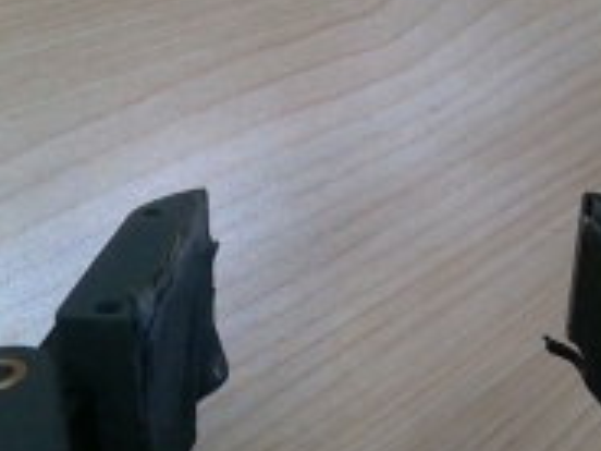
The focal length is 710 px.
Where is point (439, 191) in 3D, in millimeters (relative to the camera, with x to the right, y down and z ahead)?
(35, -9, 179)

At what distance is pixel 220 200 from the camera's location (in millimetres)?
161

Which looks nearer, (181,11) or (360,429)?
(360,429)

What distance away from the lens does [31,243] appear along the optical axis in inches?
5.72

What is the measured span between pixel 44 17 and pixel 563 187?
13.8 cm

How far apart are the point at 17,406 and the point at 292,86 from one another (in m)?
0.125

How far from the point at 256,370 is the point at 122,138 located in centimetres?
5.9

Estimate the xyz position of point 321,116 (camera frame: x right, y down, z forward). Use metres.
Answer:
(0.005, -0.027, 0.177)

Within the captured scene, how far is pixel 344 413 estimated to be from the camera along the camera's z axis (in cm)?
15.1

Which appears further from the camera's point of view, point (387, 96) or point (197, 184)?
point (387, 96)

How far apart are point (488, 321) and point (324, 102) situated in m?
0.067

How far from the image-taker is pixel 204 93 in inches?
6.67

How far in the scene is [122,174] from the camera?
0.513ft

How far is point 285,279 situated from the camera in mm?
158

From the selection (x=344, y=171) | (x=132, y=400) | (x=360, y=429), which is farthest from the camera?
(x=344, y=171)

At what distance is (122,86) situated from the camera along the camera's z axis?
16.4 centimetres

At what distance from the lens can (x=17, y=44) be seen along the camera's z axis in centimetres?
16.0

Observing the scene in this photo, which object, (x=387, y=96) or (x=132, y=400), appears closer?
(x=132, y=400)

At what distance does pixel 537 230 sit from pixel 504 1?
0.073 meters

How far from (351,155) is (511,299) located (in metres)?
0.053

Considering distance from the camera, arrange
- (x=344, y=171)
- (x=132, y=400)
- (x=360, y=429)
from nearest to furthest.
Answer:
(x=132, y=400)
(x=360, y=429)
(x=344, y=171)

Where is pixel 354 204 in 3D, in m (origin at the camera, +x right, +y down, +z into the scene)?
(0.013, -0.005, 0.170)

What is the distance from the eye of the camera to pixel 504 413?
162mm
